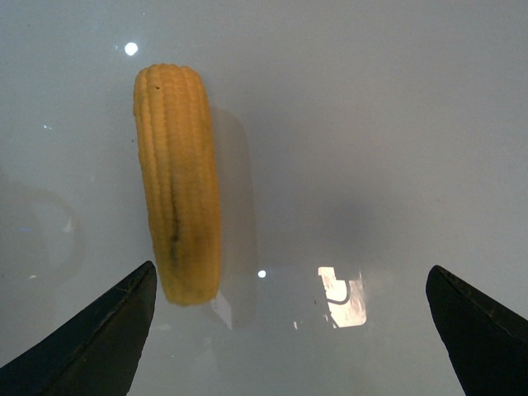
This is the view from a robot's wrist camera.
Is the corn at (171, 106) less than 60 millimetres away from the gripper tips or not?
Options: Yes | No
No
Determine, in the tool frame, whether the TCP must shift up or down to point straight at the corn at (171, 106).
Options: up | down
up
